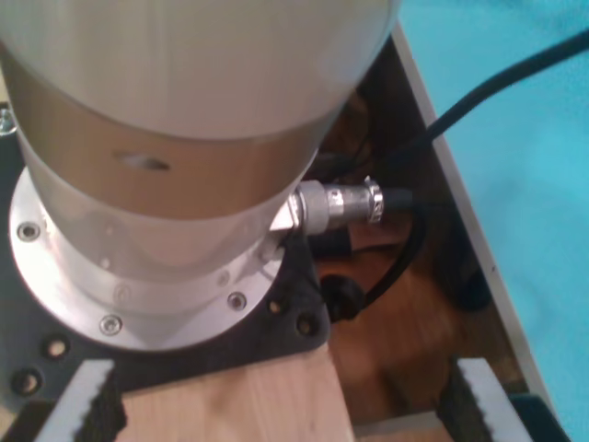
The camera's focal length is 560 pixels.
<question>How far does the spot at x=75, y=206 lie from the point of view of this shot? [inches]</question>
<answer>About 6.1 in from the camera.</answer>
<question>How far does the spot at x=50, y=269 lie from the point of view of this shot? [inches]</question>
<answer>About 9.2 in from the camera.</answer>
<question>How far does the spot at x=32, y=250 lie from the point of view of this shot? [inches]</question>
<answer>About 9.2 in from the camera.</answer>
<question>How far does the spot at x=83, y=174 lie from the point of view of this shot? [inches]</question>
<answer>About 5.3 in from the camera.</answer>
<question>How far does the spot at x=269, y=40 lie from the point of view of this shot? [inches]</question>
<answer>About 4.0 in from the camera.</answer>
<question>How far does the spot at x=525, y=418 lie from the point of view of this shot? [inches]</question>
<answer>About 4.5 in from the camera.</answer>
